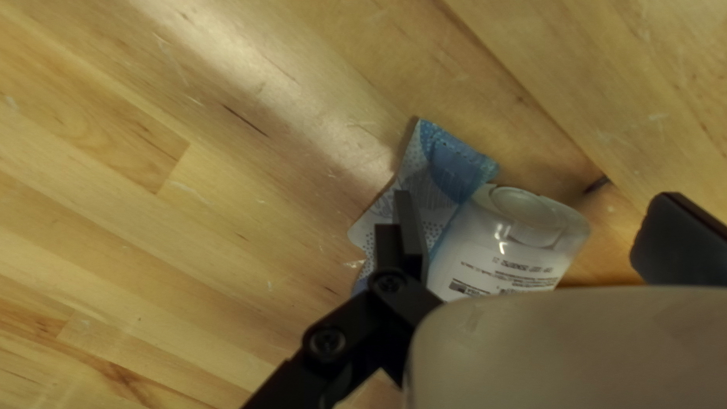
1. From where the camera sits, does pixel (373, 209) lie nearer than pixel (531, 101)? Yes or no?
No.
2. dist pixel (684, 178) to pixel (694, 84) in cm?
4 cm or so.
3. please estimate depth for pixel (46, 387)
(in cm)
Looks like 28 cm.
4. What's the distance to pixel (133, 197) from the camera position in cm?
The camera is 18 cm from pixel (133, 197).
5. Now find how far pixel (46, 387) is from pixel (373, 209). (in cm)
My estimate is 27 cm.
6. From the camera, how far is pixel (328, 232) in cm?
Maybe 19 cm.
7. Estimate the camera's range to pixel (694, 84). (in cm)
Approximately 15 cm.
